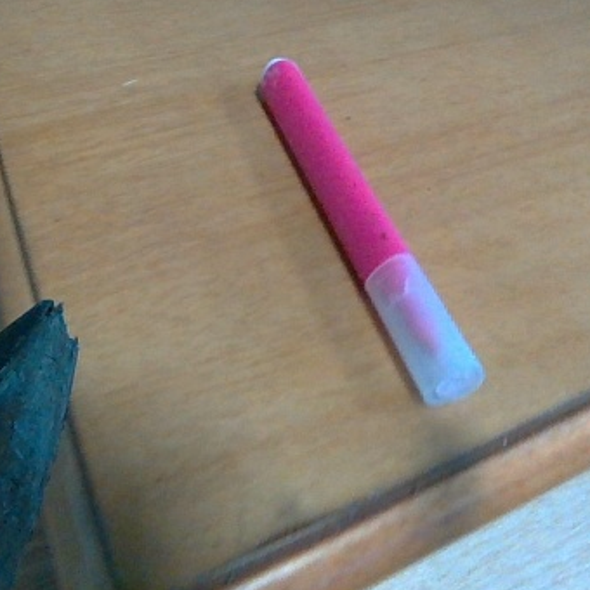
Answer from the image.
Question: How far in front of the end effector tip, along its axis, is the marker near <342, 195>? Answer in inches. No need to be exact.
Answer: 4

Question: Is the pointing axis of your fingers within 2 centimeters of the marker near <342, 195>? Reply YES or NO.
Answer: NO

